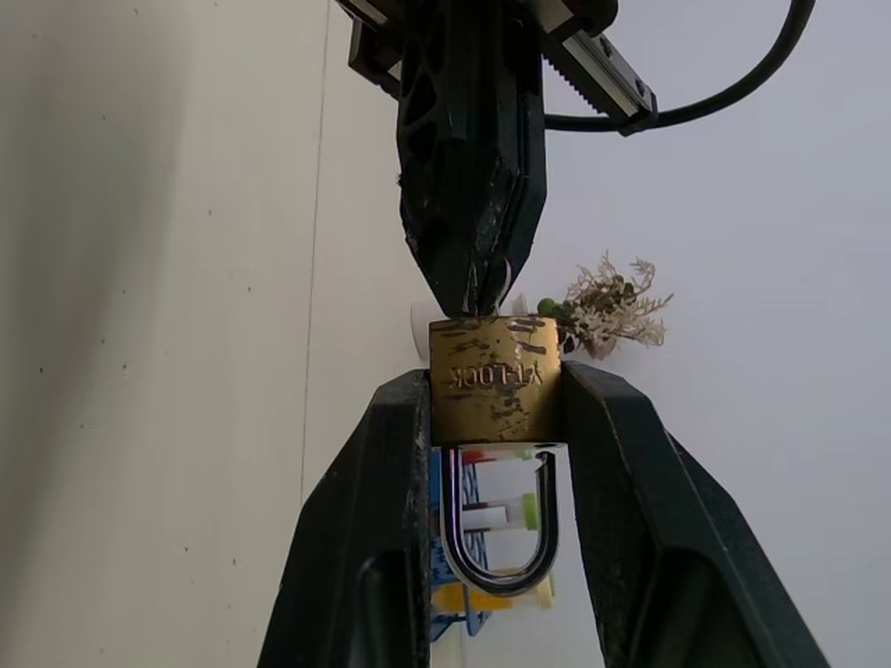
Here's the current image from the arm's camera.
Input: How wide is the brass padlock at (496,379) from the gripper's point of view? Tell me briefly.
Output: The true width of the brass padlock at (496,379) is 2.3cm.
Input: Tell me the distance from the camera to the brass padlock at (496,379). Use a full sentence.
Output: The distance between the lens and the brass padlock at (496,379) is 9.6cm.
